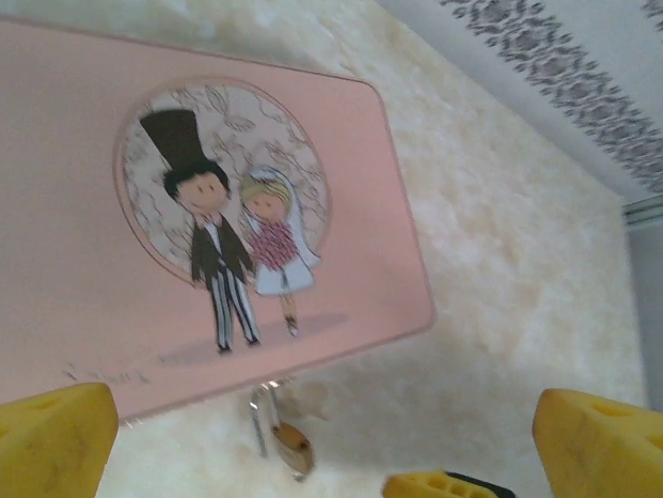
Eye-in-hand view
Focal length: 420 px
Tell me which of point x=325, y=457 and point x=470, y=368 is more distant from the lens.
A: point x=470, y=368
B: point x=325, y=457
A

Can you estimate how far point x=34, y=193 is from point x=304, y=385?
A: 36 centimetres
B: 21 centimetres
B

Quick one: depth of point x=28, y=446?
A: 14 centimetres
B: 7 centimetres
B

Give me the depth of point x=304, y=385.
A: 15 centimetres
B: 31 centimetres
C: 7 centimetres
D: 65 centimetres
B

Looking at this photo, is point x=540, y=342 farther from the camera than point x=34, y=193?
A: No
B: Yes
B

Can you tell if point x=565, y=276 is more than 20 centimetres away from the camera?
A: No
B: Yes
B

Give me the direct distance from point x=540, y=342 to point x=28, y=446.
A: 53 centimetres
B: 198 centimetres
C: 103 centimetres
A

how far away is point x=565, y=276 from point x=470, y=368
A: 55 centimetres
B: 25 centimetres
B

